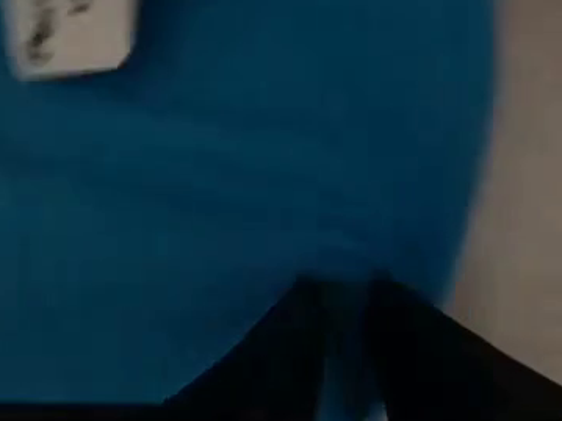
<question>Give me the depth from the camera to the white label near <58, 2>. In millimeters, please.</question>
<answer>112 millimeters.</answer>
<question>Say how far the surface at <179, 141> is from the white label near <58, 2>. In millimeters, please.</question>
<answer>40 millimeters.</answer>
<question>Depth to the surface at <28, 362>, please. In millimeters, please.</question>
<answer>123 millimeters.</answer>
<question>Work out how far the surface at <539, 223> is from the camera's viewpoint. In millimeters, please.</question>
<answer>114 millimeters.</answer>
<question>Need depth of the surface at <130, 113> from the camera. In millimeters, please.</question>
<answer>119 millimeters.</answer>
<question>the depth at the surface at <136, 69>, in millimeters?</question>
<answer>118 millimeters.</answer>
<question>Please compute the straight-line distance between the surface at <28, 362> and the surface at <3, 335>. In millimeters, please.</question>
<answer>9 millimeters.</answer>
